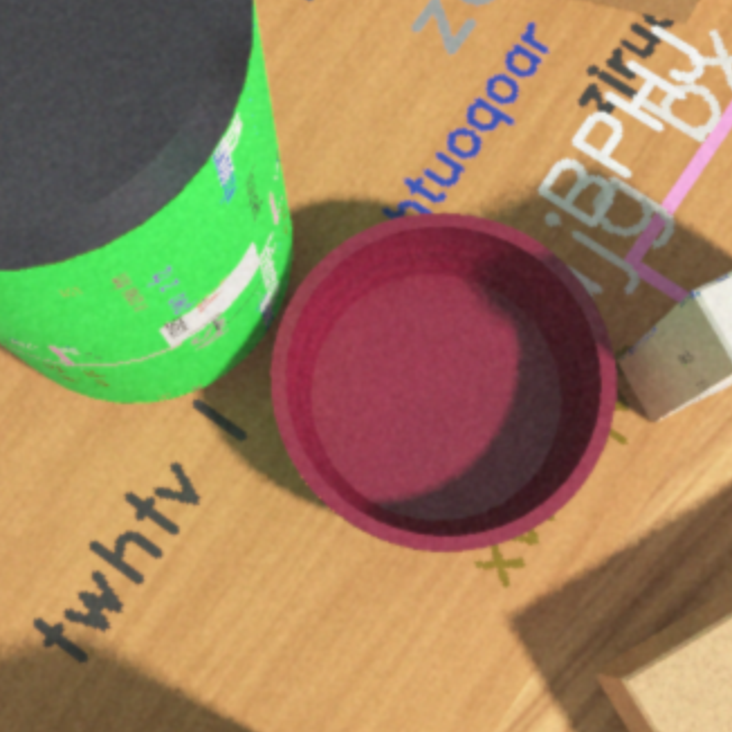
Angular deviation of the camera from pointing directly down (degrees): 10°
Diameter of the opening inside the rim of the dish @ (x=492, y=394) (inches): 2.3 inches
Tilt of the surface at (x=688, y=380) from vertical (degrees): 0°
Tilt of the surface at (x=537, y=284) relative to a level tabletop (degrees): 81°
